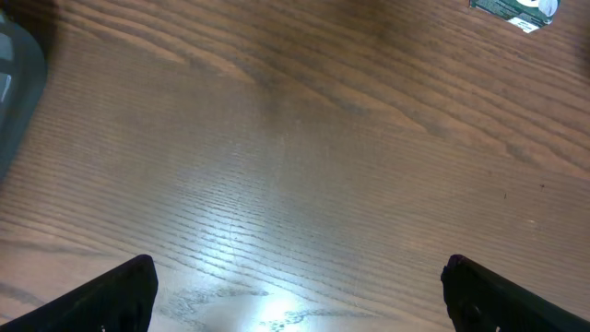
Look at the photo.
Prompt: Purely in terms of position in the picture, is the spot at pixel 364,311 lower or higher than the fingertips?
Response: Lower

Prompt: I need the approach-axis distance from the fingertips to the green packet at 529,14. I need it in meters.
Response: Approx. 0.209 meters

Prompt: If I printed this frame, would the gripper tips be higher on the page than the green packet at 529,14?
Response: No

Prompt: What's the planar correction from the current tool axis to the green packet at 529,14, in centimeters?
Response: 19.5 centimeters right and 7.8 centimeters up

